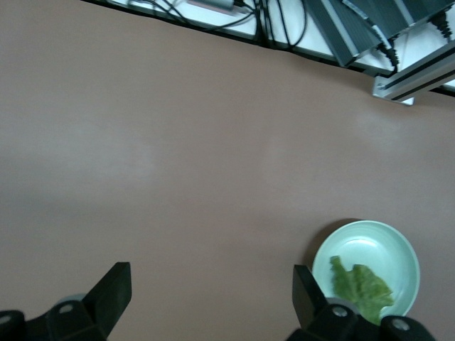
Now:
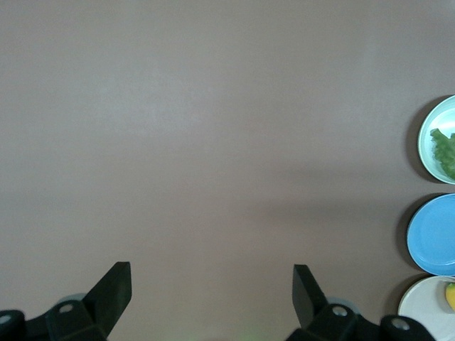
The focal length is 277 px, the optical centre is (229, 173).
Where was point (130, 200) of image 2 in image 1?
out of view
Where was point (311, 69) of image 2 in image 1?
[195, 161]
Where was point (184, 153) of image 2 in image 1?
[13, 238]
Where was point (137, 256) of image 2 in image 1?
out of view
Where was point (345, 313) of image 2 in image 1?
on the gripper
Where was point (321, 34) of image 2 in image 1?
[213, 124]
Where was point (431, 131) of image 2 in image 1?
[331, 258]
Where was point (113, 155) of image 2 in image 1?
out of view
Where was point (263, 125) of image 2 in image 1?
[125, 218]
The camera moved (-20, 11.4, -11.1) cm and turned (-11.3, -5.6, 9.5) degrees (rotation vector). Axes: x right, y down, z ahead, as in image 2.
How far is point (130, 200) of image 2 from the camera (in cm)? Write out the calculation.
Match in image 1: out of view, so can't triangulate
Depth ≈ 63.7 cm
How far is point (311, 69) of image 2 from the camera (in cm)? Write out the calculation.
Match in image 1: (195, 161)
Lens distortion: small
Corrected for the turn = (195, 161) rotated by (11.3, 5.6, -9.5) degrees = (216, 109)
Parallax in x = 216 − 311 = -95 px
Pixels from centre = 216 − 229 = -13 px
Depth = (focal length × move right − pixels from centre × move ahead) / parallax = (277 × (-20) − (-13) × (-11.1)) / (-95) = (-5540 − 144.3) / (-95) = -5684.3 / (-95) = 59.8 cm
